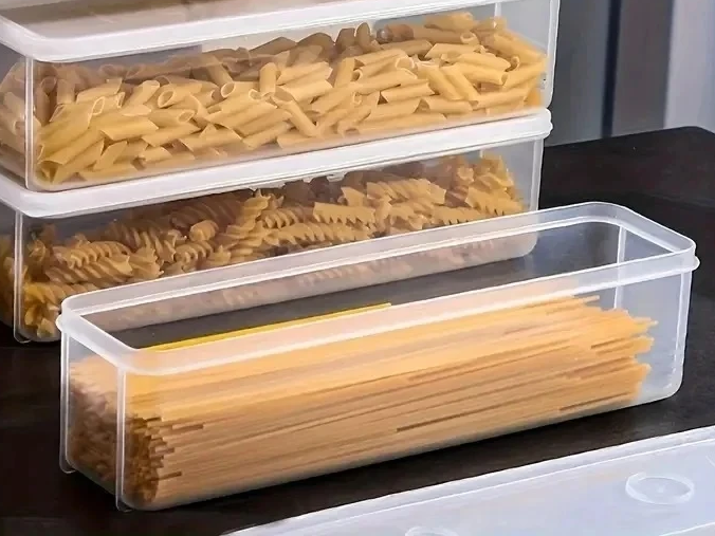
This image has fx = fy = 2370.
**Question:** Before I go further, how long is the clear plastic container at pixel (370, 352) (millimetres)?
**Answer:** It's 275 millimetres long.

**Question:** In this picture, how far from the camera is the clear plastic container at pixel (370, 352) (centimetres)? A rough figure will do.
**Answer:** 100 centimetres.

